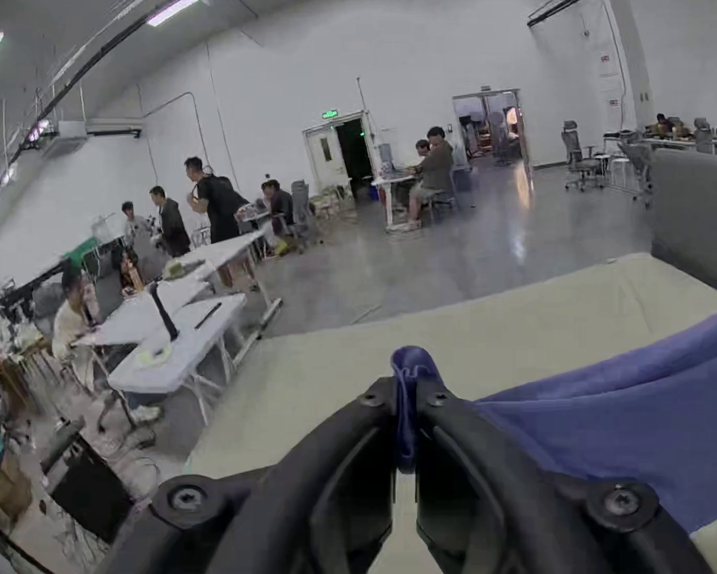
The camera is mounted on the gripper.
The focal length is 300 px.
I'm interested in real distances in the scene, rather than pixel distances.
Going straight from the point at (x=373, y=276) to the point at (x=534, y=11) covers 749 cm.
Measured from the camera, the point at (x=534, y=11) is 408 cm away.
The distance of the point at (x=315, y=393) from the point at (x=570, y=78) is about 837 cm.
